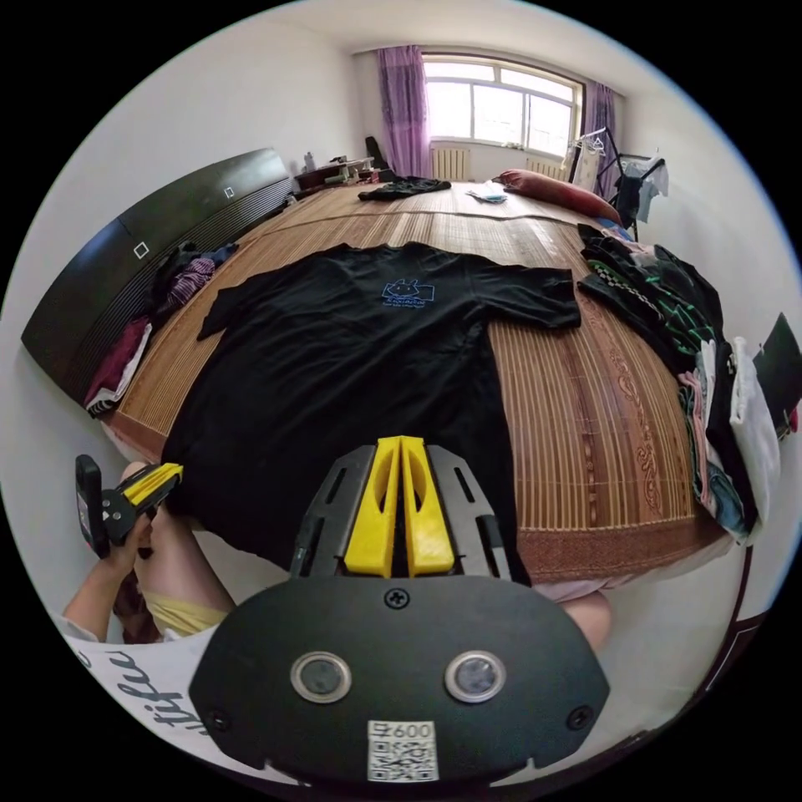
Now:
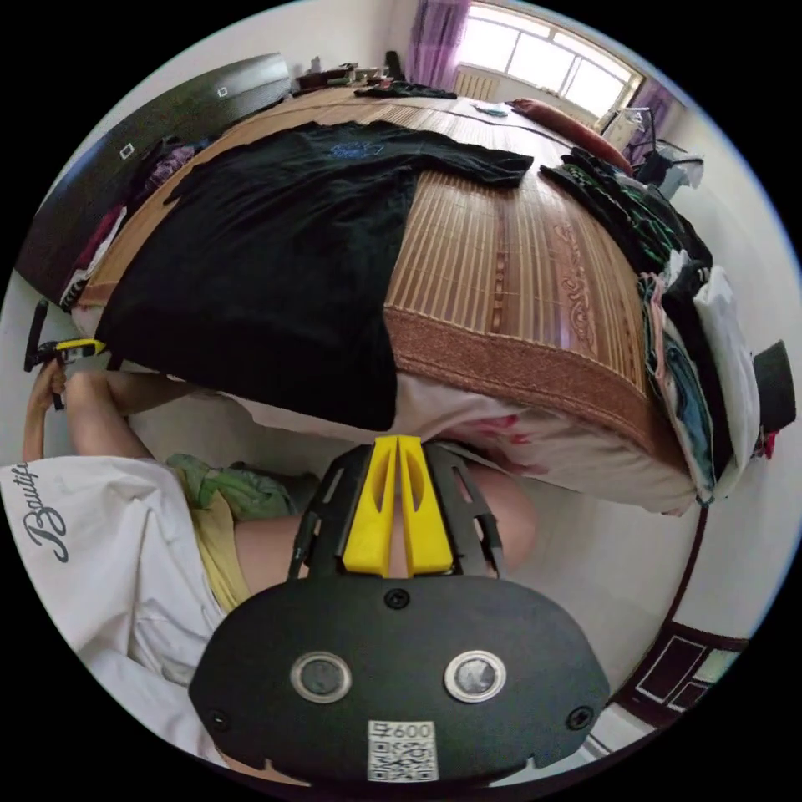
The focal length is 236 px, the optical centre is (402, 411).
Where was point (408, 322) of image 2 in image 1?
[532, 541]
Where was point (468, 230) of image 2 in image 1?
[552, 410]
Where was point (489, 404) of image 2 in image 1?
[592, 585]
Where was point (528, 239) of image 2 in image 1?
[603, 408]
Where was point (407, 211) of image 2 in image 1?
[501, 402]
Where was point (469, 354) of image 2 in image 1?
[577, 552]
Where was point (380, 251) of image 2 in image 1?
[495, 468]
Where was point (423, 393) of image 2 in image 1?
[546, 592]
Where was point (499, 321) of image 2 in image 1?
[595, 514]
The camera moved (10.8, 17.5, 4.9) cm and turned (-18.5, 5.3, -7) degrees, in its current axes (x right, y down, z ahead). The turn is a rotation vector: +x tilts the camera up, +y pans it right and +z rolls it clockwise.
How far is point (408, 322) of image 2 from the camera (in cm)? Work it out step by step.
Match in image 1: (532, 541)
Lens distortion: too large to triangulate
Depth: about 22.9 cm
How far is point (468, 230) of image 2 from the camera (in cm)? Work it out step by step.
Match in image 1: (552, 410)
Lens distortion: too large to triangulate
Depth: about 26.4 cm
